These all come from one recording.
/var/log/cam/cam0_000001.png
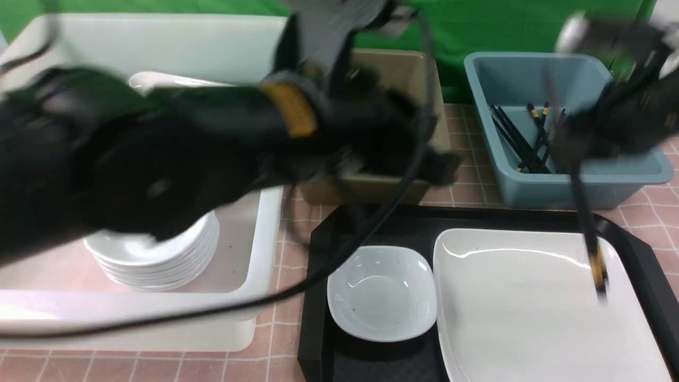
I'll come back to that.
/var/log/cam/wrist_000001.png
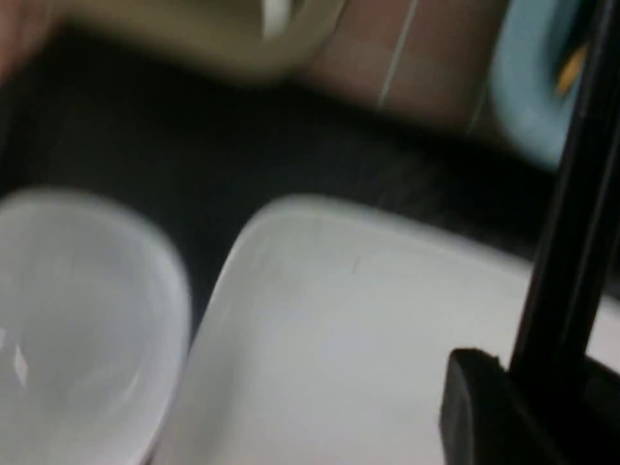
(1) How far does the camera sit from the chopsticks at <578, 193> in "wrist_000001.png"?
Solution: 0.089 metres
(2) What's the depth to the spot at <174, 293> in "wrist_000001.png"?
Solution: 0.304 metres
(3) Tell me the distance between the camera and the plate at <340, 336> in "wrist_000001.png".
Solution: 0.299 metres
